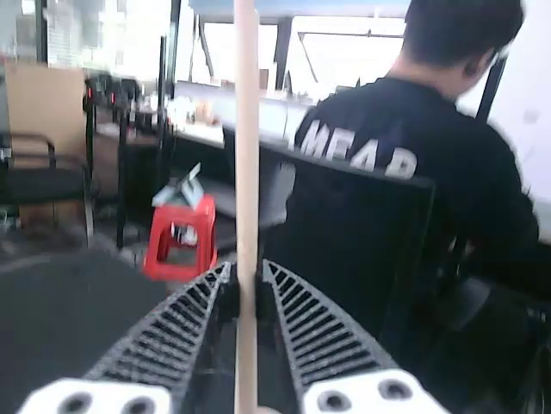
Does the red stool located at <176, 237> sit beyond the 0.7 metres mark from the camera? Answer yes or no.
yes
closer to camera: the surface at <480, 46> or the surface at <40, 224>?
surface at <480, 46>
The surface at <72, 25> and the surface at <454, 36>: which of them is farther from the lens?
surface at <72, 25>
